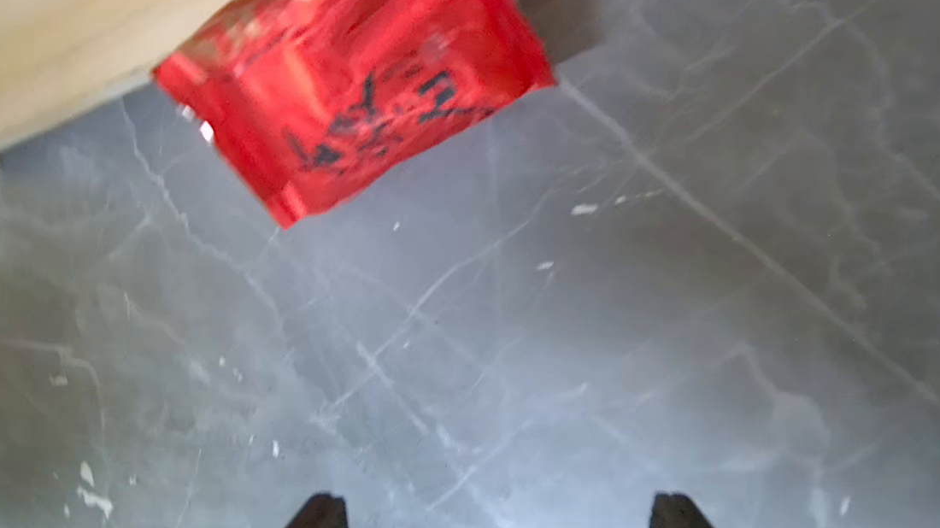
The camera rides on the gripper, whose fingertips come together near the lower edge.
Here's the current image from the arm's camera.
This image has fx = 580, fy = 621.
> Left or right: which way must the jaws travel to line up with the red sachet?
left
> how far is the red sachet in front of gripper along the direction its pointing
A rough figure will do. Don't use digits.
eight centimetres
